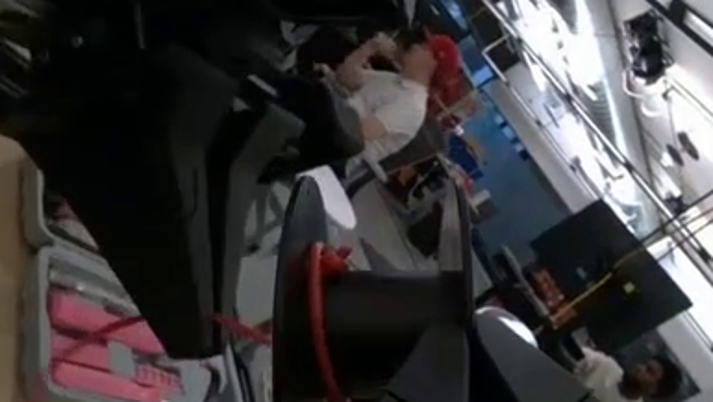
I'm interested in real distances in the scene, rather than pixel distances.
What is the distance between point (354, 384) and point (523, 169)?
4.980 meters

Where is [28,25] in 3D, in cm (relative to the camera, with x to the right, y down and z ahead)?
(-7.8, -4.2, 15.4)

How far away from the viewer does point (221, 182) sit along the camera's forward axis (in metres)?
0.185

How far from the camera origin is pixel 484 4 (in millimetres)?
5028

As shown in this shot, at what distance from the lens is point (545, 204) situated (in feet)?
15.831

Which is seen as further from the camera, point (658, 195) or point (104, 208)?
point (658, 195)

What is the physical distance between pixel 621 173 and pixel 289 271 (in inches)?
205.50

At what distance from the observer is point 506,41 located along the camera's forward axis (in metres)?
5.014

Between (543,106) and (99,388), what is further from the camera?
(543,106)

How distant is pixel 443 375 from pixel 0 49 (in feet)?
1.952

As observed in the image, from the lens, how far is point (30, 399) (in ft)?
1.266

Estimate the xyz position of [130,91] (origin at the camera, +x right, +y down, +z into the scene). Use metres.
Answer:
(-0.057, -0.028, 0.161)

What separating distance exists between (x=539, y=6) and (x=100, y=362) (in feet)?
16.841

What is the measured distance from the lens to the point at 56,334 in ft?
1.362

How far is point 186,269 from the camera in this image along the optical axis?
6.57 inches

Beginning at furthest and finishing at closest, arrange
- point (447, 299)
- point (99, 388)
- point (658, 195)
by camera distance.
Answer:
point (658, 195)
point (99, 388)
point (447, 299)

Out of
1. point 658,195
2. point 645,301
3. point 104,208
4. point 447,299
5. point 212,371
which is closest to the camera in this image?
point 447,299

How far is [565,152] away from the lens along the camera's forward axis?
4.929 metres

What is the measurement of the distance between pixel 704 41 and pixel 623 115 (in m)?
2.080

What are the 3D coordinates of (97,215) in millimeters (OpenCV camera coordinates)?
(-71, 4, 173)

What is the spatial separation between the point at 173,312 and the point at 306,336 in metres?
0.065

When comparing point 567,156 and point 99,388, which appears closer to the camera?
point 99,388

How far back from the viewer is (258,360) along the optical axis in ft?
2.026
